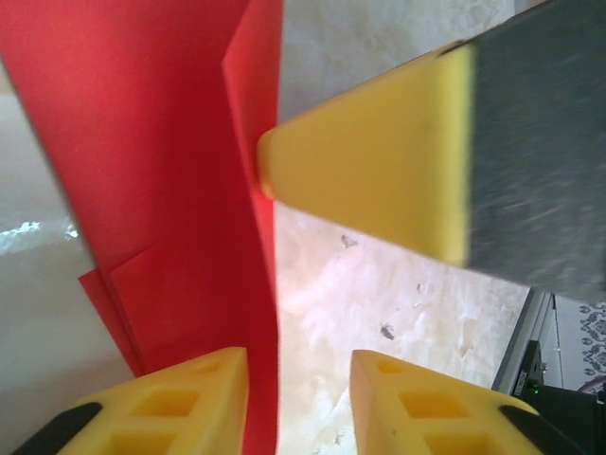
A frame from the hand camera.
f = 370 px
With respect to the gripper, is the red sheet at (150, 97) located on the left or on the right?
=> left
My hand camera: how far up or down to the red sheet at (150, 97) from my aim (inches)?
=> up 2.4
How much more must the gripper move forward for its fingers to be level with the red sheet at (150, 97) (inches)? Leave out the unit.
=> 1.2
